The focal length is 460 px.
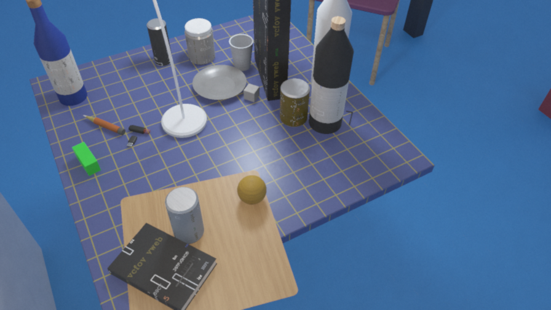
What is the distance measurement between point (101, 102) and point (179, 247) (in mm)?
543

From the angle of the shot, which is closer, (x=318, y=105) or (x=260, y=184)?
(x=260, y=184)

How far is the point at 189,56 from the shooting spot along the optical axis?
138.6 cm

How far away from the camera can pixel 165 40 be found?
1.048 metres

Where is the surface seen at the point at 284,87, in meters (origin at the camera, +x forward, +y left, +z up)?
(1.163, -0.022, 0.169)

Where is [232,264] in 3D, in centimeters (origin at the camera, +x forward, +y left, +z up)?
(96.0, 9.0, -22.6)

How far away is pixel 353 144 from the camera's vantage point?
118.8 cm

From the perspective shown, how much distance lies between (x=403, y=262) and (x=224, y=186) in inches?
40.80

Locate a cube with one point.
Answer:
(251, 92)

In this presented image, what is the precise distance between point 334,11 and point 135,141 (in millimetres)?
594

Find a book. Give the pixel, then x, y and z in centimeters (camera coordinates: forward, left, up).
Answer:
(163, 267), at (92.9, 22.5, -22.5)

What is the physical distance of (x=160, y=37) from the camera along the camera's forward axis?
1308 millimetres

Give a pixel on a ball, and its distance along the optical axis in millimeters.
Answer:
(251, 189), 1012 millimeters

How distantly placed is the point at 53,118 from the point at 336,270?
1151 mm

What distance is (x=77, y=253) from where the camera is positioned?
6.060 ft

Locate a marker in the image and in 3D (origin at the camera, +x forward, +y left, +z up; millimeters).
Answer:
[106, 125], at (1199, 437, 77)

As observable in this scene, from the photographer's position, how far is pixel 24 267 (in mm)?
1494

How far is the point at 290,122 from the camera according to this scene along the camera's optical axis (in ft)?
3.964

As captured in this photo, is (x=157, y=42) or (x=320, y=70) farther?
(x=157, y=42)

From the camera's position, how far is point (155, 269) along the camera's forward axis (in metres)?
0.926

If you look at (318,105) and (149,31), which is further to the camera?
(149,31)
